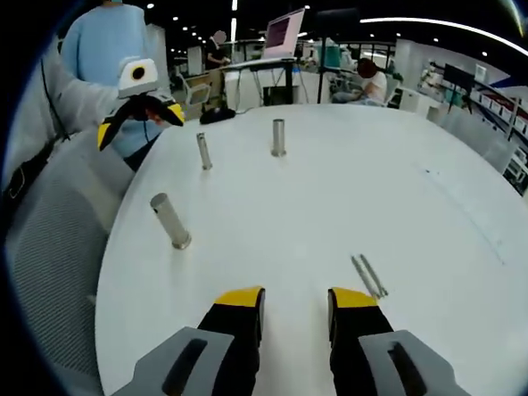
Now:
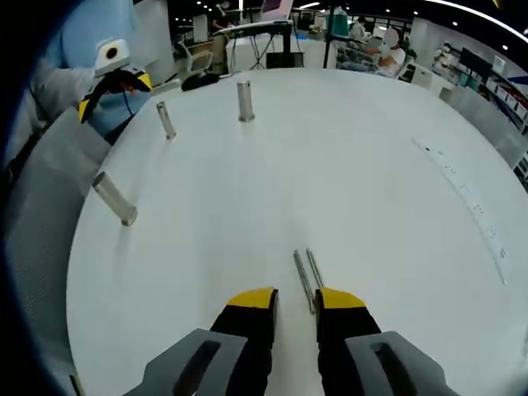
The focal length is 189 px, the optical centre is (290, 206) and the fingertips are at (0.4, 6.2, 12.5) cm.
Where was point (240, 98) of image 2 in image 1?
[275, 135]
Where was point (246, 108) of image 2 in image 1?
[279, 144]
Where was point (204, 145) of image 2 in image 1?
[248, 177]
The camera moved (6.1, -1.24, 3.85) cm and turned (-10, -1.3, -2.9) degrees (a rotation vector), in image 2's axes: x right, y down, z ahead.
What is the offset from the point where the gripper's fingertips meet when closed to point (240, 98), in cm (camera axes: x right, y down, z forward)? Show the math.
In image 1: (275, 135)
Lens distortion: too large to triangulate
Estimated depth ~ 23.6 cm
Right of the camera ~ -7.3 cm
Down from the camera ~ -15.7 cm
From the fingertips = (right, down, depth) - fingertips = (-7.3, -15.7, 23.6) - (0.4, 6.2, 12.5) = (-7.7, -21.9, 11.1) cm
If I closed now, would that point be between the fingertips? no
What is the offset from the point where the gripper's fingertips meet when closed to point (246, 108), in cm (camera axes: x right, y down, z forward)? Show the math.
In image 1: (279, 144)
Lens distortion: too large to triangulate
Estimated depth ~ 24.8 cm
Right of the camera ~ -6.5 cm
Down from the camera ~ -14.5 cm
From the fingertips = (right, down, depth) - fingertips = (-6.5, -14.5, 24.8) - (0.4, 6.2, 12.5) = (-6.9, -20.7, 12.3) cm
If I closed now, would that point be between the fingertips? no
